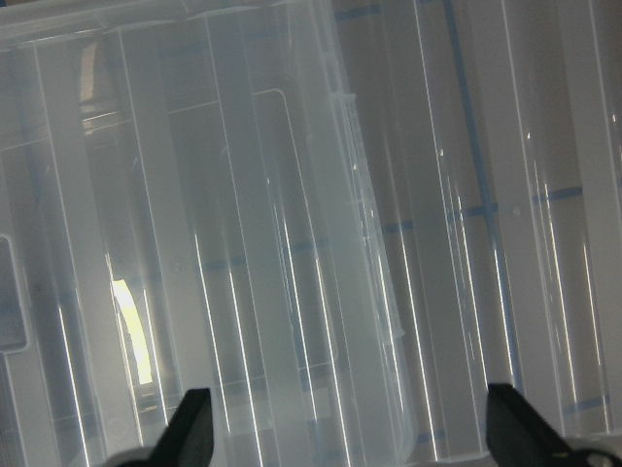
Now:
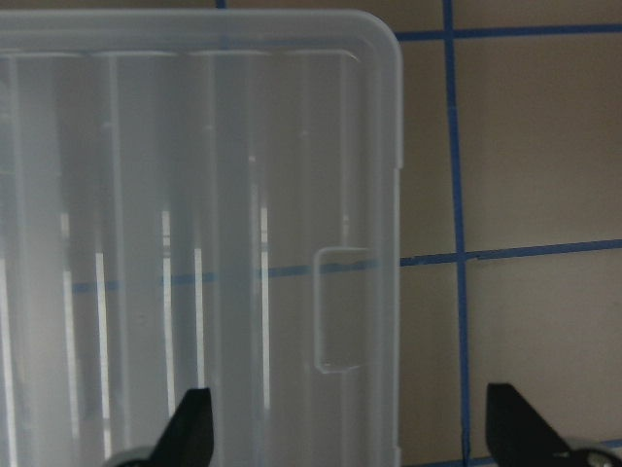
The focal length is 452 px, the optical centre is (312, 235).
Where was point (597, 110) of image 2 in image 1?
out of view
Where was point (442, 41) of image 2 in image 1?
out of view
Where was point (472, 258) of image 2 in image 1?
out of view
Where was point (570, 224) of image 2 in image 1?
out of view
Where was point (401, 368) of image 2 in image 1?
out of view
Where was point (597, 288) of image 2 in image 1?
out of view
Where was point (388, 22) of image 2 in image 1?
out of view
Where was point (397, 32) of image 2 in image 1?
out of view
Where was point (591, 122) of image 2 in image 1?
out of view
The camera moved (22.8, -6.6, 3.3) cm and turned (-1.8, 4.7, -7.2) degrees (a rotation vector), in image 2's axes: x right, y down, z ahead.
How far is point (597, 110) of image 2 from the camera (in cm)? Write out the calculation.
Same point in image 1: out of view, so can't triangulate
Depth: about 48.9 cm
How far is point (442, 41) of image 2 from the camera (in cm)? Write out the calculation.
Same point in image 1: out of view, so can't triangulate
Depth: about 46.8 cm
